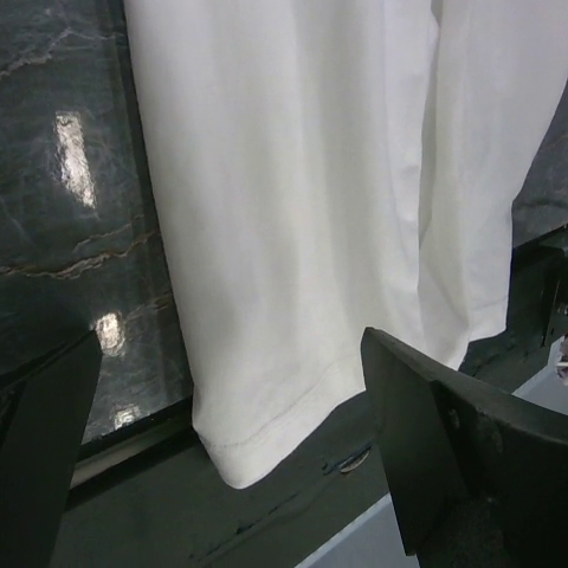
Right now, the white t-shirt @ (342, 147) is 8.9 centimetres from the gripper tips.
